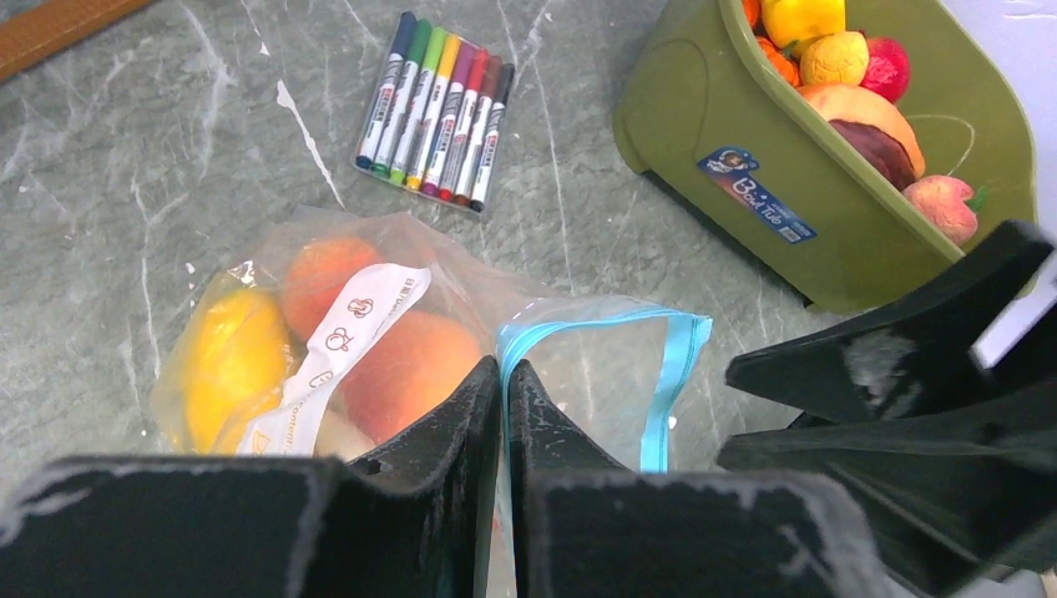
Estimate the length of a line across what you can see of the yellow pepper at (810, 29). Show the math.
Real span ≈ 7.2 cm
Edges: (765, 29), (844, 29)
Span in pixels = 844 − 765 = 79 px
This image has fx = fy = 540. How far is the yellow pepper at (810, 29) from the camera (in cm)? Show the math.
Depth = focal length × real span ÷ span in pixels = 540 × 7.2 ÷ 79 = 49.2 cm
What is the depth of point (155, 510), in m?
0.032
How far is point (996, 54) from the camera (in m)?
0.558
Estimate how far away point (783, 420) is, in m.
0.512
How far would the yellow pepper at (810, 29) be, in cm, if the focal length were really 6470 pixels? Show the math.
Depth = focal length × real span ÷ span in pixels = 6470 × 7.2 ÷ 79 = 589.7 cm
